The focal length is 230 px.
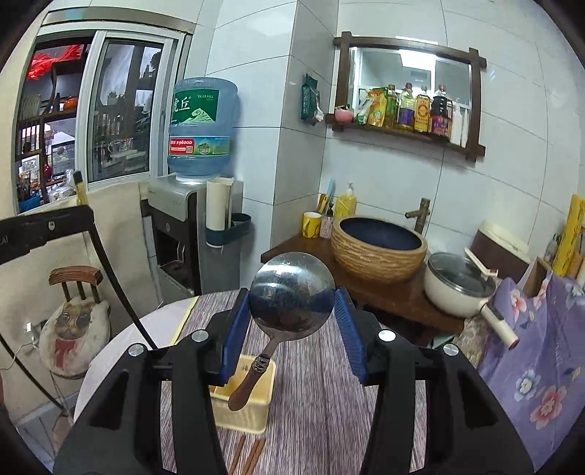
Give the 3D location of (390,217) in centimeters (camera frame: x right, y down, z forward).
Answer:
(46.6, -8.6, 100.7)

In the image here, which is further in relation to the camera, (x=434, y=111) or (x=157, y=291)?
(x=157, y=291)

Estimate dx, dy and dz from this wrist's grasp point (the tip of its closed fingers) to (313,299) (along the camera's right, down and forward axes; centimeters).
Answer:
(0.9, -0.3, -1.4)

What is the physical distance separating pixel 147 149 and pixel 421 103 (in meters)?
1.208

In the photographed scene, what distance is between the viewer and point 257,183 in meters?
0.857

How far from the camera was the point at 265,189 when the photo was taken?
33.39 inches

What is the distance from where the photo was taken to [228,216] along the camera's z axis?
2.448ft

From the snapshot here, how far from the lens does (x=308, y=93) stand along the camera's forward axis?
75.4 cm

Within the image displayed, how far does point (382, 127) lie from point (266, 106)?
489 millimetres

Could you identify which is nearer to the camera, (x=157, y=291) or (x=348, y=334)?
(x=348, y=334)

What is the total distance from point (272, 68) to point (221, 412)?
98.1 cm

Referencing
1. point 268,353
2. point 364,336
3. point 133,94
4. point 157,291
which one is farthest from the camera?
point 157,291

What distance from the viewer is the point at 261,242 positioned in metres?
0.930

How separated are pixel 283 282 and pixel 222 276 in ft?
2.958

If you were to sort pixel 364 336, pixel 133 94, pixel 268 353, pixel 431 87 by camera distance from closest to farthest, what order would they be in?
pixel 364 336 → pixel 268 353 → pixel 133 94 → pixel 431 87

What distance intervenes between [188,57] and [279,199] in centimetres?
83.6

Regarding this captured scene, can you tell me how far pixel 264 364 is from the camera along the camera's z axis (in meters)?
0.109

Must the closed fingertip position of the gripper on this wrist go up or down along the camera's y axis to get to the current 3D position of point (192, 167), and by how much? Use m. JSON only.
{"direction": "up", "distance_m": 0.287}

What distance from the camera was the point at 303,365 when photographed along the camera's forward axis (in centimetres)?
41.1

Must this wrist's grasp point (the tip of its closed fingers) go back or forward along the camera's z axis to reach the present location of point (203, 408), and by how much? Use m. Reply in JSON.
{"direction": "back", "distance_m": 0.085}

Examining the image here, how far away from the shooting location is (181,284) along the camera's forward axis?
0.852 meters

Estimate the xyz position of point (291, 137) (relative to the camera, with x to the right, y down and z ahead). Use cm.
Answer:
(-0.7, -38.2, 81.7)

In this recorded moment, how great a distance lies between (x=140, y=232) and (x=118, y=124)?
0.505 metres

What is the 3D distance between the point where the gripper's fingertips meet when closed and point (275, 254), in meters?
0.744

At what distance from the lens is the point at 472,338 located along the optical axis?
50.0 centimetres

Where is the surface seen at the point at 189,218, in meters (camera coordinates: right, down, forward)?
(-0.352, -0.060, 0.708)

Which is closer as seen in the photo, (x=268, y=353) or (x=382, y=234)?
(x=268, y=353)
